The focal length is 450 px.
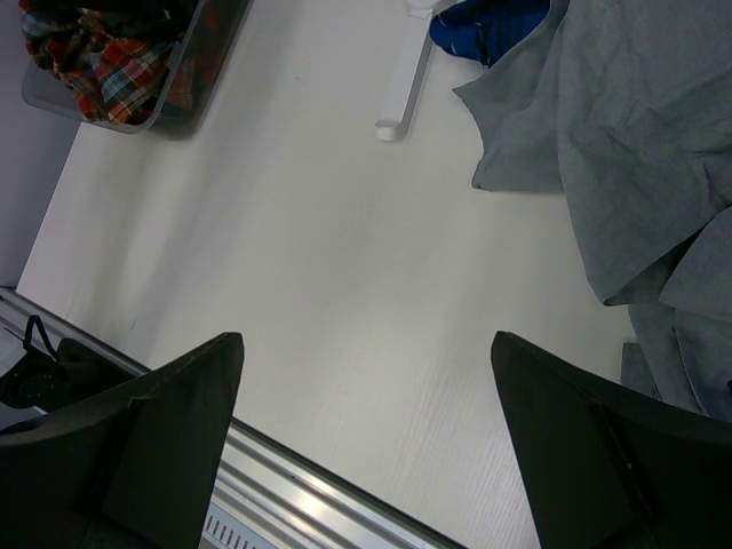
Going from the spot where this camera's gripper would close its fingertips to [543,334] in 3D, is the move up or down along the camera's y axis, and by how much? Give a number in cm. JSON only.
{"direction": "down", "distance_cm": 3.2}

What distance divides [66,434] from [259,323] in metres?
0.479

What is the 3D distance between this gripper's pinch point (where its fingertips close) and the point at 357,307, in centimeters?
34.3

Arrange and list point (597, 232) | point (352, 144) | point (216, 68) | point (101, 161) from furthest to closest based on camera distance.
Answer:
1. point (101, 161)
2. point (216, 68)
3. point (352, 144)
4. point (597, 232)

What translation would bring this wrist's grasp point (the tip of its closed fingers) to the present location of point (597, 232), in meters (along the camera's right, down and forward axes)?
(0.161, -0.052, 0.163)

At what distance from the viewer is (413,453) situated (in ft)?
1.451

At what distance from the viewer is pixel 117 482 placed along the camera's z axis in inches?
3.02

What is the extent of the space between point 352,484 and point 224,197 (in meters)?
0.388

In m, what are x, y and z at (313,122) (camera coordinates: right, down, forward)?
(-0.071, -0.196, 0.559)

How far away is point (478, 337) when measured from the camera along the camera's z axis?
1.437 ft

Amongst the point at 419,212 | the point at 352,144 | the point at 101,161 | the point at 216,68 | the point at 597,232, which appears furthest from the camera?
the point at 101,161

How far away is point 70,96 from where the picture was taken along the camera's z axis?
2.258 feet

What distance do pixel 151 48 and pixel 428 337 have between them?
494 millimetres

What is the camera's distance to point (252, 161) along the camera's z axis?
1.921 ft

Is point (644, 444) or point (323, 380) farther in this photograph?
point (323, 380)

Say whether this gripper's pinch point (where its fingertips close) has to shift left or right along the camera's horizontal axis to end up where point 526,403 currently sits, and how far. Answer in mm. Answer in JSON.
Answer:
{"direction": "right", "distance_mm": 43}

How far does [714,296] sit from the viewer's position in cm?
27.9

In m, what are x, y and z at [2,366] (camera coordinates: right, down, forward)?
(-0.406, 0.096, 0.489)

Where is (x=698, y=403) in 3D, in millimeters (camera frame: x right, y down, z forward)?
(248, 94, 335)

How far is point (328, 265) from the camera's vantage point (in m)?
0.515

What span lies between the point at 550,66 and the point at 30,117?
2.563 feet

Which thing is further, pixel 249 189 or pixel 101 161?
pixel 101 161

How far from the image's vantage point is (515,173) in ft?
1.400

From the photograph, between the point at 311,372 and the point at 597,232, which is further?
the point at 311,372

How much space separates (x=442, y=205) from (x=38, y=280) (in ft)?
2.167

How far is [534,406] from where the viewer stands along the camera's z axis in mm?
112

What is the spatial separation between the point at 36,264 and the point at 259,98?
0.469 meters
